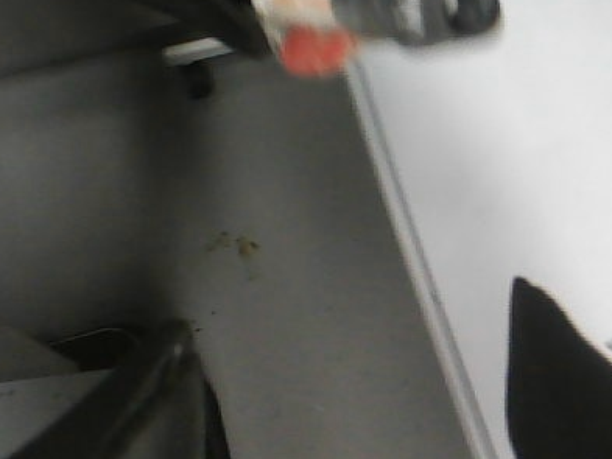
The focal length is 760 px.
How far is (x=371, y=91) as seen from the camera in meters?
0.52

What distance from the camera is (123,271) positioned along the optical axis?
118.7 cm

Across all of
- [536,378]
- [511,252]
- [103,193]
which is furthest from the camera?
[103,193]

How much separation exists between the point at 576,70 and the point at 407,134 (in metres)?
0.13

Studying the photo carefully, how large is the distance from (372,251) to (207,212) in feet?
0.87

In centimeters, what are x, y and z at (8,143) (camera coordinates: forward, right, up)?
(125.0, -47.4, 13.8)

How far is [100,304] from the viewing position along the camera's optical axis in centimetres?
117.2

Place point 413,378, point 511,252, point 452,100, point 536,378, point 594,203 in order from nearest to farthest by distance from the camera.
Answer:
point 536,378
point 594,203
point 511,252
point 452,100
point 413,378

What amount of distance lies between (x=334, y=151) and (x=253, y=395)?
396 mm

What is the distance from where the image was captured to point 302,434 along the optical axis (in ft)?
3.64

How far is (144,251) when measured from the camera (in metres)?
1.20

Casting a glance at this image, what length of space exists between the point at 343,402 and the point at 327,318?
0.12 meters

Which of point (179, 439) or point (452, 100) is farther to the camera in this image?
point (452, 100)

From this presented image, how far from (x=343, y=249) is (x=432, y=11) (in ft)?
3.33

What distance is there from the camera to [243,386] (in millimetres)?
1133

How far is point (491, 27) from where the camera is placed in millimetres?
175

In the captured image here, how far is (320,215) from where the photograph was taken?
120.5 centimetres

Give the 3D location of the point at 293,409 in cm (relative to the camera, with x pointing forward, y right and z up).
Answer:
(112.1, -1.7, -25.4)

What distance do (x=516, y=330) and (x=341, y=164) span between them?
44.42 inches

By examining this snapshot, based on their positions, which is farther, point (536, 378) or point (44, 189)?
point (44, 189)

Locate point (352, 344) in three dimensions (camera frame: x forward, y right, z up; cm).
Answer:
(114.6, 6.9, -16.8)

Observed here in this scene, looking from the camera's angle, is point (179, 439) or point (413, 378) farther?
point (413, 378)

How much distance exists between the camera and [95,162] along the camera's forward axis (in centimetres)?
124.0
